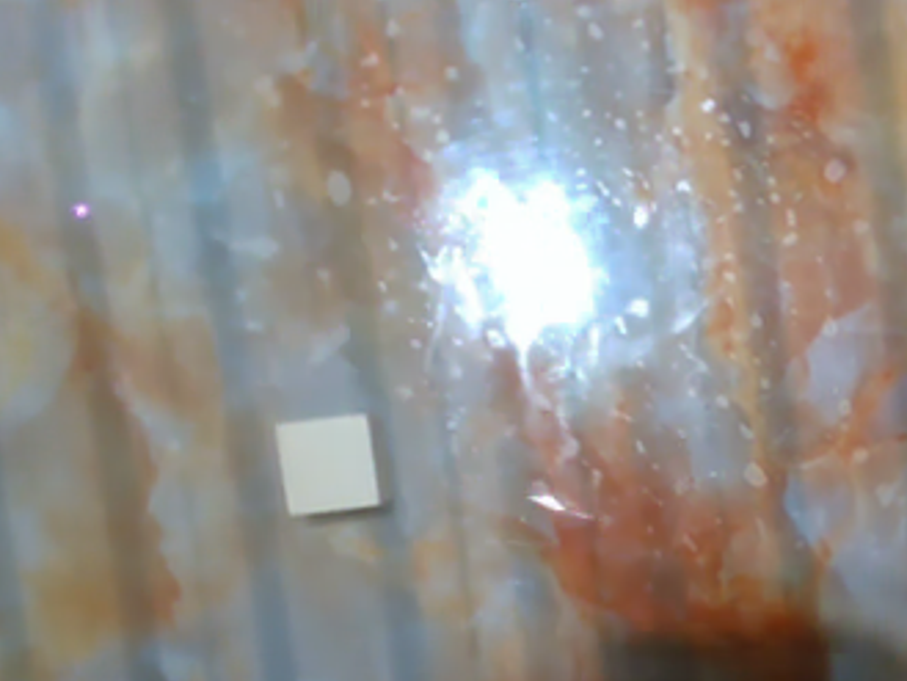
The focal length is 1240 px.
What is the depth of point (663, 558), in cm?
42.7
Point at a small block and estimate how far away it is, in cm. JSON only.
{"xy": [326, 445], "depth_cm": 39.9}
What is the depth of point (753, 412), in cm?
42.4
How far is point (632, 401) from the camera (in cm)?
42.5
